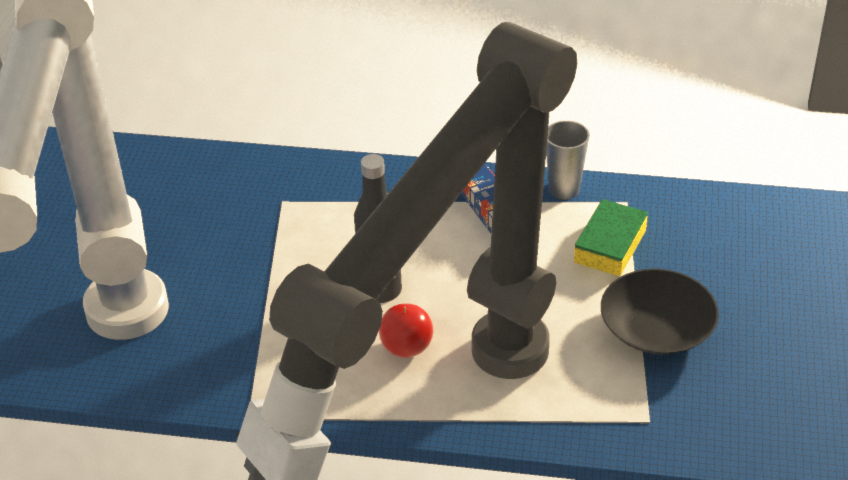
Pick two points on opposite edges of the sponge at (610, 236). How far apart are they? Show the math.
Physical span ≈ 7.8 cm
Opposite edges: (587, 224), (634, 250)
Span in the image = √((634 - 587)² + (250 - 224)²) = 54 px
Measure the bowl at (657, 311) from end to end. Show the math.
Physical span ≈ 15.8 cm
Opposite edges: (600, 307), (718, 316)
Span in the image = √((718 - 600)² + (316 - 307)²) = 118 px
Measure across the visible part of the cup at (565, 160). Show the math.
Physical span ≈ 11.8 cm
Opposite edges: (563, 199), (569, 120)
Span in the image = √((569 - 563)² + (199 - 120)²) = 79 px
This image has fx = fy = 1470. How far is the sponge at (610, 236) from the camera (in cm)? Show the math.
Depth = focal length × physical span / span in the image = 1470 × 7.8 / 54 = 212.3 cm
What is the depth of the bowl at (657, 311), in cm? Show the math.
Depth = focal length × physical span / span in the image = 1470 × 15.8 / 118 = 196.8 cm
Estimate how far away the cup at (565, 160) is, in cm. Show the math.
Depth = focal length × physical span / span in the image = 1470 × 11.8 / 79 = 219.6 cm
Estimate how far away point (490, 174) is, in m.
2.180
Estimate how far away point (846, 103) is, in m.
3.265
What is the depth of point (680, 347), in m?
1.952
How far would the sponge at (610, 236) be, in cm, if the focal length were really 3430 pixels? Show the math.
Depth = focal length × physical span / span in the image = 3430 × 7.8 / 54 = 495.4 cm
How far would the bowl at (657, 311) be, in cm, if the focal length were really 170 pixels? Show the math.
Depth = focal length × physical span / span in the image = 170 × 15.8 / 118 = 22.8 cm
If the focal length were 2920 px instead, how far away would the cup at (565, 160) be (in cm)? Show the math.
Depth = focal length × physical span / span in the image = 2920 × 11.8 / 79 = 436.2 cm
